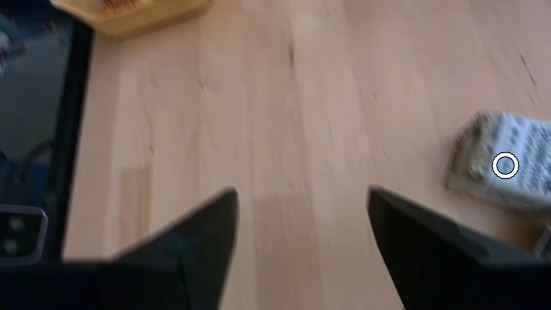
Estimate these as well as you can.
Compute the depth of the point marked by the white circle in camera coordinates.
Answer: About 14.5 cm
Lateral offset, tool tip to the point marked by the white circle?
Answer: 11.1 cm to the right
